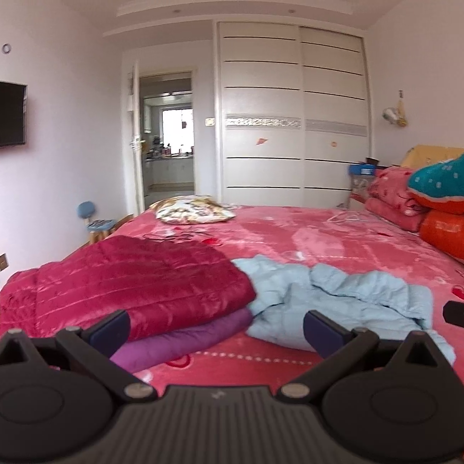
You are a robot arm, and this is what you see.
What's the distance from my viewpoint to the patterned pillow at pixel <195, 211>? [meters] Looks like 1.218 m.
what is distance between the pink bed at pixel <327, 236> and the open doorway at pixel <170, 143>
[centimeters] Around 271.5 cm, point to point.
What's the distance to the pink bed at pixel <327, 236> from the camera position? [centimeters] Approximately 106.2 cm.
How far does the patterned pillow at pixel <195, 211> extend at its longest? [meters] It's about 0.357 m long.
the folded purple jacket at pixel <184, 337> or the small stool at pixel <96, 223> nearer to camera It looks like the folded purple jacket is nearer.
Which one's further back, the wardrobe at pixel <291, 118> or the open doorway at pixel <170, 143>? The open doorway is farther.
